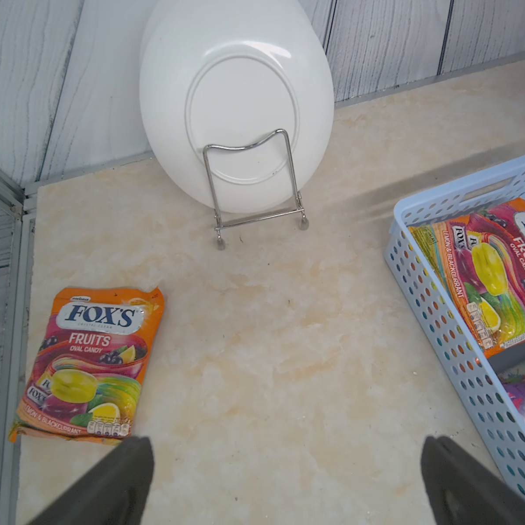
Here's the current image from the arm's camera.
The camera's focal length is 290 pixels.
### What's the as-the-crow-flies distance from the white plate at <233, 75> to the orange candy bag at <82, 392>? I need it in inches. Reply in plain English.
I'd say 12.8 inches.

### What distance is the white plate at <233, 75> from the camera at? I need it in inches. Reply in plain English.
About 10.5 inches.

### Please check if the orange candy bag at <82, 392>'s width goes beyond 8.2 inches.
No

